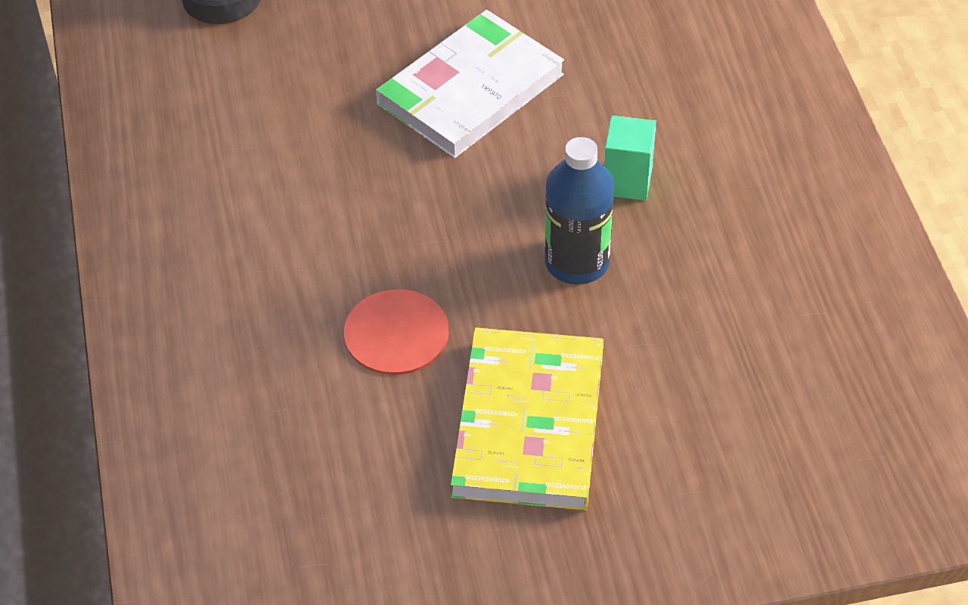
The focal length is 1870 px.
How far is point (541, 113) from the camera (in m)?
2.005
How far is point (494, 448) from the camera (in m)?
1.710
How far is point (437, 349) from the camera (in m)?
1.804
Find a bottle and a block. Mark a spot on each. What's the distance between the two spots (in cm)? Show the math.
Bottle: pixel (578, 215), depth ≈ 177.6 cm
Block: pixel (630, 156), depth ≈ 187.8 cm
Difference in the image plane ≈ 8.6 cm
Depth difference = 187.8 - 177.6 = 10.2 cm
Total distance = sqrt(difference in the image plane^2 + depth difference^2) = sqrt(8.6^2 + 10.2^2) = 13.3 cm
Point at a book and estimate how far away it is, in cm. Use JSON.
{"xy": [470, 83], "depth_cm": 200.3}
